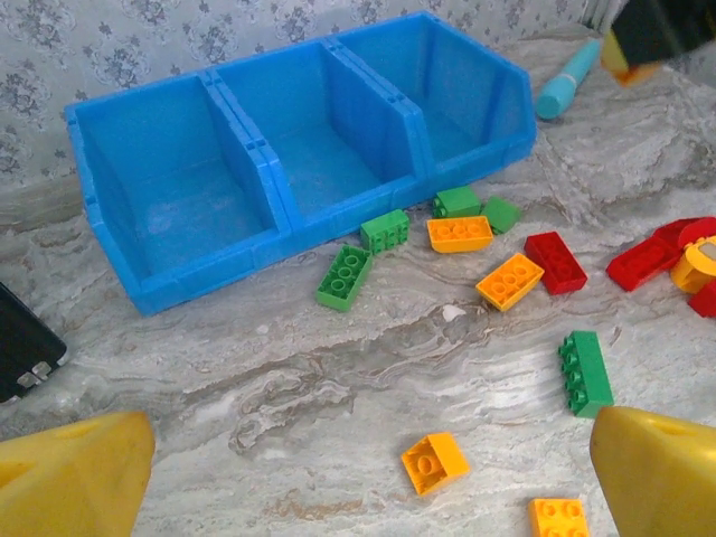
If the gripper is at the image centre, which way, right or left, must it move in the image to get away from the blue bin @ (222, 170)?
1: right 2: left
1
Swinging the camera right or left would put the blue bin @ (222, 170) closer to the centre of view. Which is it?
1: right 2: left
2
